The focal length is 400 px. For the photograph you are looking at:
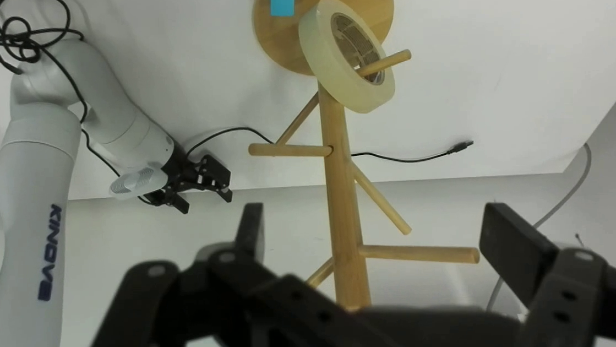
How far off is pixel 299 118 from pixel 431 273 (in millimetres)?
421

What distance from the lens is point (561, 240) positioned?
0.701m

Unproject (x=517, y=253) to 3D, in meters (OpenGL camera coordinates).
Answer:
(0.068, -0.026, -0.136)

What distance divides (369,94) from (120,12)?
1.046ft

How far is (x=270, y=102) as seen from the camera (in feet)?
1.926

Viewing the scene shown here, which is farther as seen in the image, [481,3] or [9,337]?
[481,3]

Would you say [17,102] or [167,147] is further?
[167,147]

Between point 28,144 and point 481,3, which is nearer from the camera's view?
point 28,144

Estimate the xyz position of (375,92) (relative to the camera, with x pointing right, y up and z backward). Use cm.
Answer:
(6.0, 7.3, -36.6)

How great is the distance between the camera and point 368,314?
0.096 m

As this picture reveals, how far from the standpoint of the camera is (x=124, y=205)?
30.73 inches

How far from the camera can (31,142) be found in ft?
1.329

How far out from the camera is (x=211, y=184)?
0.667 meters

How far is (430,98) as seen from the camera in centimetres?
58.9

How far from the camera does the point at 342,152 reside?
339mm

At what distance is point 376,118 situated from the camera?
2.021 ft

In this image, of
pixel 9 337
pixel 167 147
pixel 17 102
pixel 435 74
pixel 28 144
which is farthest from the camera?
pixel 167 147

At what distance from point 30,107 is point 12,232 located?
0.146 metres

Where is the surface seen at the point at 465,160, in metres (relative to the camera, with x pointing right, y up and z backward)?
(0.270, 0.023, -0.706)

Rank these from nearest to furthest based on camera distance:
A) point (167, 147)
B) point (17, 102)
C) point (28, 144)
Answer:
1. point (28, 144)
2. point (17, 102)
3. point (167, 147)

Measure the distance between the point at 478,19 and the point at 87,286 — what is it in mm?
744

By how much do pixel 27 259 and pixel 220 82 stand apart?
0.312m

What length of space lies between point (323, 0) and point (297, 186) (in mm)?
443
